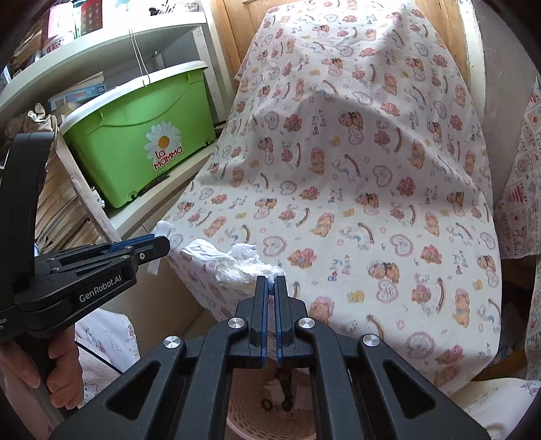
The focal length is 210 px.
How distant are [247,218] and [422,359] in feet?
0.99

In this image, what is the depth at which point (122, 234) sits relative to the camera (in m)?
0.38

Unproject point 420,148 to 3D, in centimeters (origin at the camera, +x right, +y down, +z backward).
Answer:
(21.4, -11.4, -22.4)

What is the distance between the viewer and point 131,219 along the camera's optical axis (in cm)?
39.1

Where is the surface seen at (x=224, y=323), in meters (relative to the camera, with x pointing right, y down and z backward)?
(-0.019, 0.039, -0.077)

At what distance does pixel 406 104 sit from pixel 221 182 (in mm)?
375

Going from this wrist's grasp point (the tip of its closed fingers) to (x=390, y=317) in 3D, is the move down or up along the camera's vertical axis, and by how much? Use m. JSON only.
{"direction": "down", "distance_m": 0.050}

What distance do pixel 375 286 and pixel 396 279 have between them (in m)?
0.03

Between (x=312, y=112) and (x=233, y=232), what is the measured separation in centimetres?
22.1

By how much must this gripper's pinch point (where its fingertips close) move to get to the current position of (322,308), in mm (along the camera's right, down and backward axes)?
(50, 43, -59)

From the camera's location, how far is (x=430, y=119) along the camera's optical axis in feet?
0.76

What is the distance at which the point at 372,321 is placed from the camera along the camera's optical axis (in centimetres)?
16.6

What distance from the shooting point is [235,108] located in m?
0.45

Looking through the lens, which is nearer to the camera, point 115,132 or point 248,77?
point 115,132

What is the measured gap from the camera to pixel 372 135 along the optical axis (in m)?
0.26

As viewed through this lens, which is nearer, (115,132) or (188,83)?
(115,132)

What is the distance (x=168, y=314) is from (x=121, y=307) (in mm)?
176

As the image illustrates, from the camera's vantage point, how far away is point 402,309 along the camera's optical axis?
0.16 m

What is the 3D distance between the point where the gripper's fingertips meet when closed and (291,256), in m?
0.12

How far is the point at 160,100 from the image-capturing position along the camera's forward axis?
0.39m

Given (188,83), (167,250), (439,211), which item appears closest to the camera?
(167,250)

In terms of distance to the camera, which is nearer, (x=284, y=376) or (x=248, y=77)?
(x=248, y=77)

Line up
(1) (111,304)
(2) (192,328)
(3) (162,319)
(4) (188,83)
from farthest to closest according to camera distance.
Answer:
(2) (192,328) > (3) (162,319) > (4) (188,83) > (1) (111,304)

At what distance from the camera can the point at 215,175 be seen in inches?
16.07

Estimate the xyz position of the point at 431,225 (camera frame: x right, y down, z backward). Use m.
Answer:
(0.225, -0.004, -0.227)

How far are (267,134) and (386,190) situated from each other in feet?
0.74

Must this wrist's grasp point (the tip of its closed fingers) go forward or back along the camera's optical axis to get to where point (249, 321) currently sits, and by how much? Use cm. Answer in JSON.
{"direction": "back", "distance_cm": 4.7}
